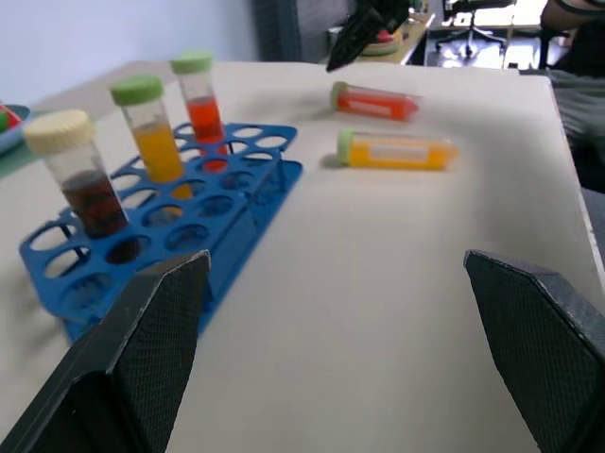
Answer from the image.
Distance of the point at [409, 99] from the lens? 44 centimetres.
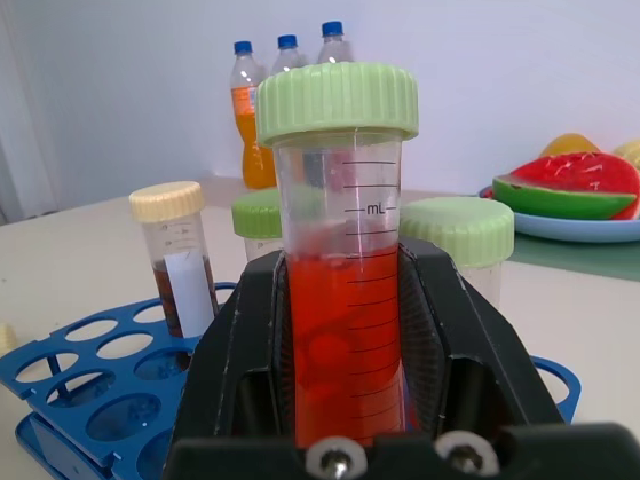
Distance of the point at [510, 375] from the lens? 6 centimetres.
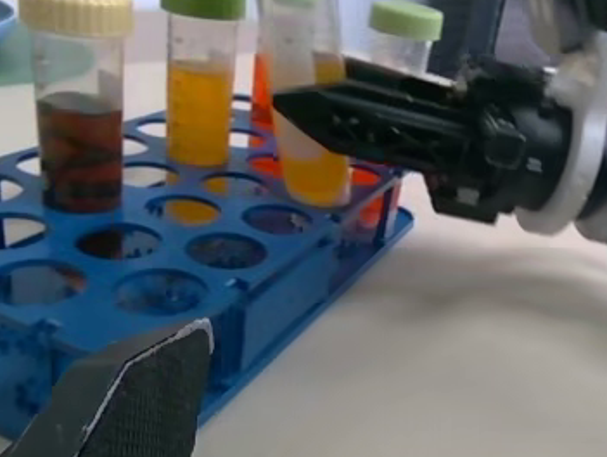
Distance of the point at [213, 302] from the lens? 22 centimetres.
